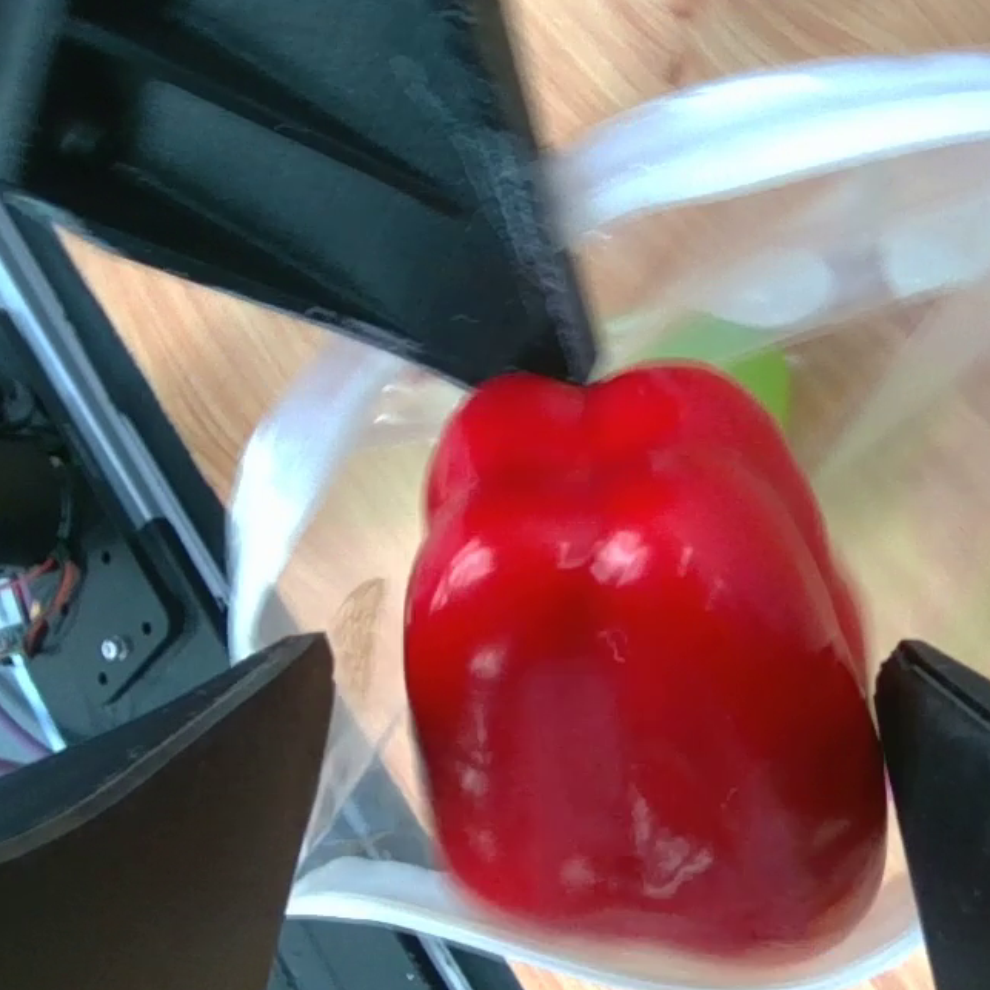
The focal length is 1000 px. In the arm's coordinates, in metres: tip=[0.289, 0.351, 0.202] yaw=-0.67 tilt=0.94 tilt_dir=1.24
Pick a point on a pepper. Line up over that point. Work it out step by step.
Pepper: pixel (633, 665)
Where the gripper would land: (596, 658)
Gap right in the picture ≈ 0.017 m
Gap up in the picture ≈ 0.002 m
Picture right, in the arm's axes = (cos(yaw), sin(yaw)) = (cos(-0.67), sin(-0.67)) = (0.784, -0.621)
Picture up, in the arm's axes = (-sin(yaw), cos(yaw)) = (0.621, 0.784)
Move = gap right * picture right + gap up * picture up = 0.017 * (0.784, -0.621) + 0.002 * (0.621, 0.784) = (0.015, -0.009) m
New position = tip + move = (0.289, 0.351) + (0.015, -0.009) = (0.304, 0.342) m
Distance to move = sqrt(0.015^2 + (-0.009)^2) = 0.017 m
Lined up before the move (within 0.02 m)? 0.017 < 0.02, so yes
